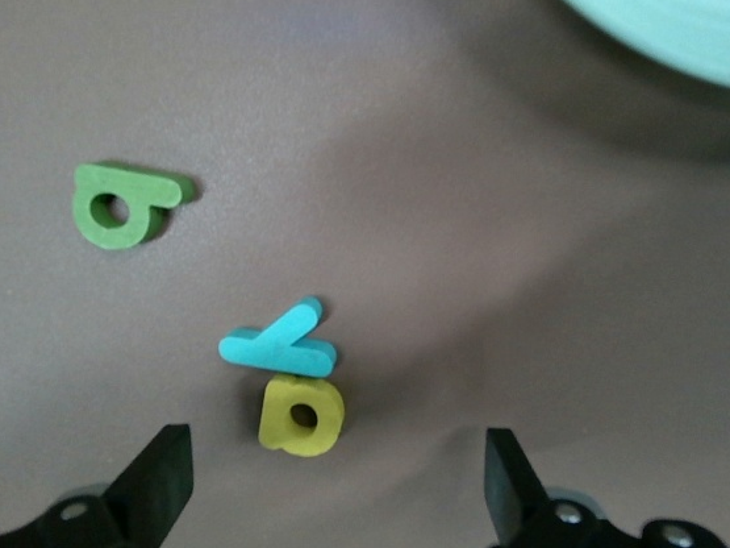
- How far off are the gripper fingertips from the blue plate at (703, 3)?
A: 157 millimeters
B: 345 millimeters
C: 759 millimeters
- A
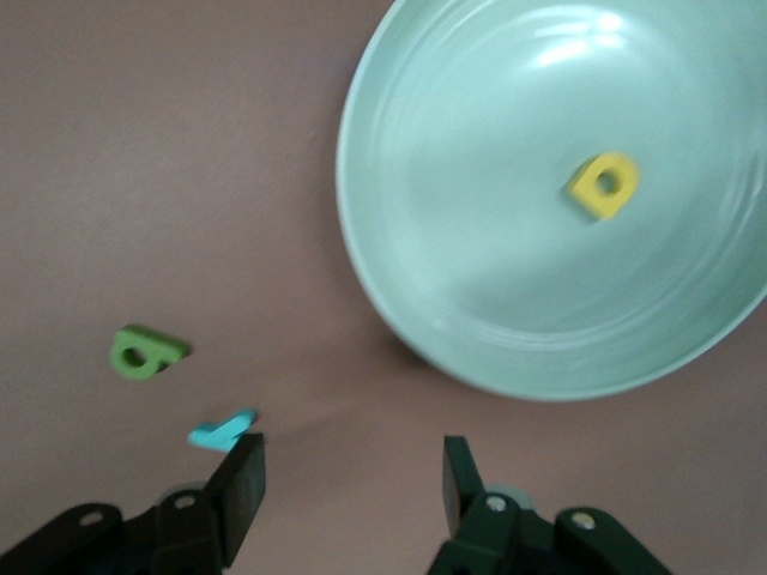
- How far off are the gripper fingertips from the green plate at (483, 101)?
A: 78 millimeters
B: 154 millimeters
C: 20 millimeters
D: 40 millimeters
- B
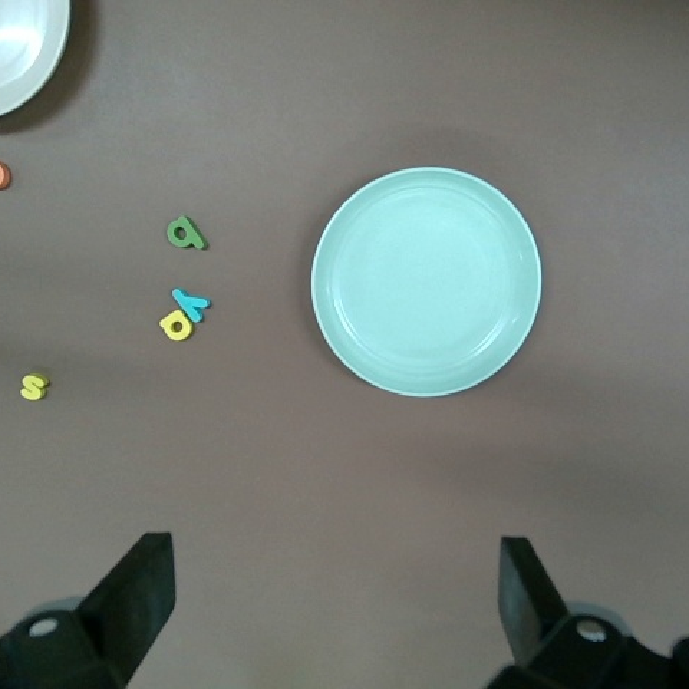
- How far off are the gripper fingertips from the blue plate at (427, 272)?
A: 1723 millimeters
B: 3766 millimeters
C: 361 millimeters
D: 789 millimeters
- C
